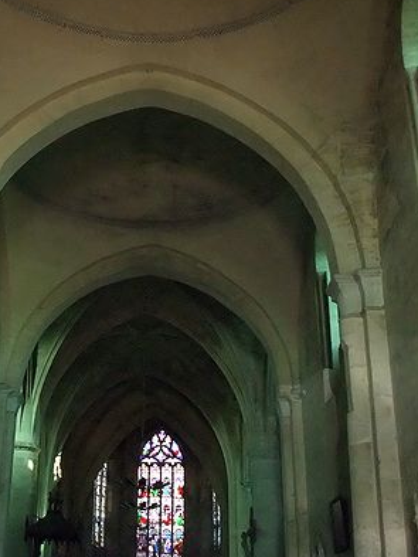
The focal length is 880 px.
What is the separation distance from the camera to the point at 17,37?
1111cm

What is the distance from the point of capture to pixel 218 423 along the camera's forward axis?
2712cm

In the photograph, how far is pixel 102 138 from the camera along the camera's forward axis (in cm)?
1512

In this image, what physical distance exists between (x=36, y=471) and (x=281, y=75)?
13707mm

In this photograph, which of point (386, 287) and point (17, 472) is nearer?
point (386, 287)

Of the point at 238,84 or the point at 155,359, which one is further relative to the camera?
the point at 155,359

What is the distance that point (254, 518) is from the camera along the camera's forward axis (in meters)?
20.8

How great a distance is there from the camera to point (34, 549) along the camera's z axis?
2129 cm

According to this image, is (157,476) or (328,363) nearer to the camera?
(328,363)

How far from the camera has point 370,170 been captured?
10766mm

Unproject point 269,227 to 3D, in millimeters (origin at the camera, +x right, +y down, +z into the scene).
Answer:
(1095, -926, 15905)

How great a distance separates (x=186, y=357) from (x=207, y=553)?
1203 cm

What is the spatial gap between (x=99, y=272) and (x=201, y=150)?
309cm

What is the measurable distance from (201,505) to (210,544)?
174 centimetres

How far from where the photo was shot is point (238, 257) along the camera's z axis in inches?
637

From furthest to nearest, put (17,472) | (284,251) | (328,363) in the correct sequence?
(17,472)
(284,251)
(328,363)

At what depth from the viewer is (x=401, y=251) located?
373 inches

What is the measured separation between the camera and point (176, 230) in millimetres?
16493

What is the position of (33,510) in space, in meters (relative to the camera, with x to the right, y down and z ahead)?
(-4.20, 5.51, 21.41)

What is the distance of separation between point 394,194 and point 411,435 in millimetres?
2572

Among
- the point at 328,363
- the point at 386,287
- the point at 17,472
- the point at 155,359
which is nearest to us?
the point at 386,287

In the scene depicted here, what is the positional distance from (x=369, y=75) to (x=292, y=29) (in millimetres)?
1197

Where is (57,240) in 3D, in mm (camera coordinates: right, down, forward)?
(-2792, -701, 16065)
